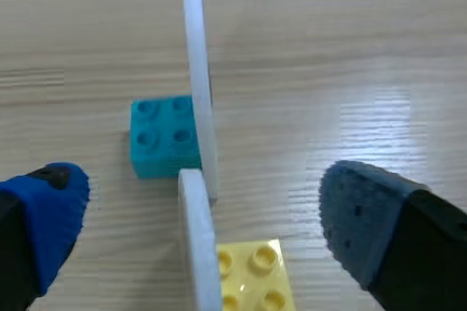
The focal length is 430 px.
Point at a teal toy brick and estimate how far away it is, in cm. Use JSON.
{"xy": [163, 142], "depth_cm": 18.8}
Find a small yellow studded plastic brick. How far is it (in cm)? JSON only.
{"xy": [255, 284], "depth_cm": 16.7}
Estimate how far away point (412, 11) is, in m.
0.243
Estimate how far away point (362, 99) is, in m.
0.220
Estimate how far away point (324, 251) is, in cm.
18.8
